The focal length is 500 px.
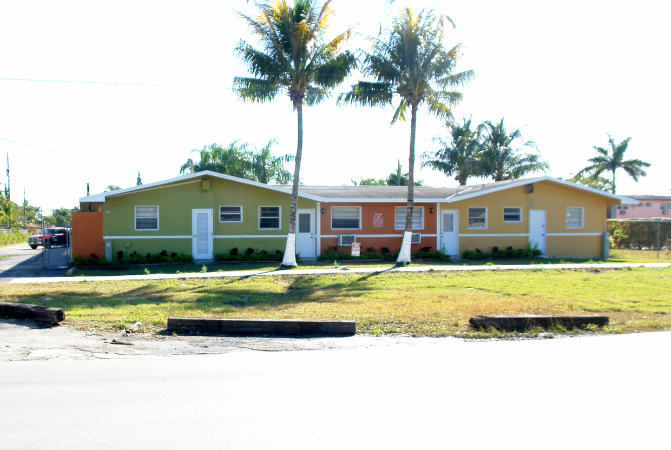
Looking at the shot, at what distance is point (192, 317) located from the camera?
8531mm

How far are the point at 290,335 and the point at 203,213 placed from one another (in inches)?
551

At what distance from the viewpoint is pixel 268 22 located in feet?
57.8

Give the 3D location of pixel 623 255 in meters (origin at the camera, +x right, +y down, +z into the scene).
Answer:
(14.85, 1.58, 26.06)

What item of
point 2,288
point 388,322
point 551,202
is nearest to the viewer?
point 388,322

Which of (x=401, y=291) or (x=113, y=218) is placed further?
(x=113, y=218)

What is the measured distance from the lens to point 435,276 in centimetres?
1631

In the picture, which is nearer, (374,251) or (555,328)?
(555,328)

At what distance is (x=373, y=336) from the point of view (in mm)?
8219

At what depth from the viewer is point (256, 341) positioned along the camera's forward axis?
25.8ft

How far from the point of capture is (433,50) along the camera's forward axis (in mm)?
19266

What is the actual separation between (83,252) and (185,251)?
3.97 m

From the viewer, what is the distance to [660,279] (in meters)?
15.2

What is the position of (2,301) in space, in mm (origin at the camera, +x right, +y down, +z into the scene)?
(-6722, 1545, 10188)

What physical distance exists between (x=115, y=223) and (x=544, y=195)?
1931cm

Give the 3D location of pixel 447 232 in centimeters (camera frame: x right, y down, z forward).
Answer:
(532, 37, 2392)

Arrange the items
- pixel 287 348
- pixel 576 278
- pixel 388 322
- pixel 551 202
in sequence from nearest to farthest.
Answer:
pixel 287 348, pixel 388 322, pixel 576 278, pixel 551 202

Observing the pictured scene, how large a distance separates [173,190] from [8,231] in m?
37.3

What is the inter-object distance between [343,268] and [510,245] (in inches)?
382

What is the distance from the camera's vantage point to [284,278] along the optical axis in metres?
16.0

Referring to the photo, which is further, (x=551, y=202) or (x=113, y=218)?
(x=551, y=202)

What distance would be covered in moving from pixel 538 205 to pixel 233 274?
50.5 feet

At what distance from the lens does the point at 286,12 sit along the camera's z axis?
688 inches
